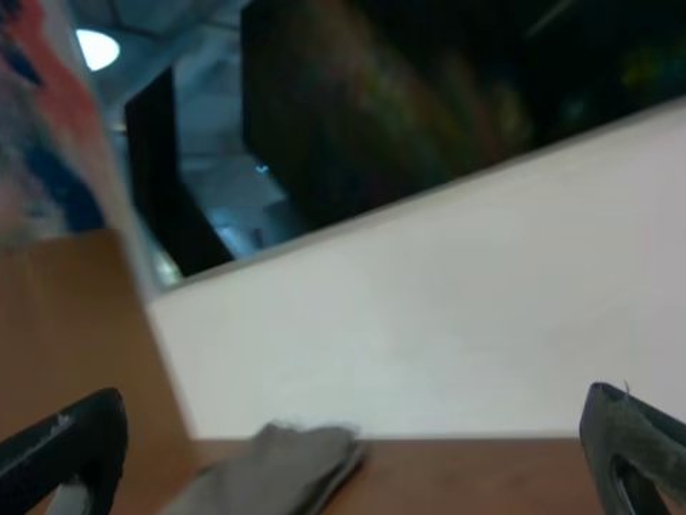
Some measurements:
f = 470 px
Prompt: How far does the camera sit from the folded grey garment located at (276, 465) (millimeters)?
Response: Roughly 763 millimetres.

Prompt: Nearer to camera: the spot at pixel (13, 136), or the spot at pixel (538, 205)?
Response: The spot at pixel (538, 205) is closest.

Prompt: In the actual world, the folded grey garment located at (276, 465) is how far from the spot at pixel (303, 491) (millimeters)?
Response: roughly 99 millimetres

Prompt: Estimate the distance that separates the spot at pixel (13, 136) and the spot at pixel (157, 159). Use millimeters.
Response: Somewhere around 298 millimetres.

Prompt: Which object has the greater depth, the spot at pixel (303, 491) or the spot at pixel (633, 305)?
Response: The spot at pixel (303, 491), it's more distant.

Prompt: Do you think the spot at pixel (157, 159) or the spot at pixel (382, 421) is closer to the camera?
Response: The spot at pixel (382, 421) is in front.

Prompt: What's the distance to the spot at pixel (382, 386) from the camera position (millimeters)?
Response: It's about 778 millimetres away.

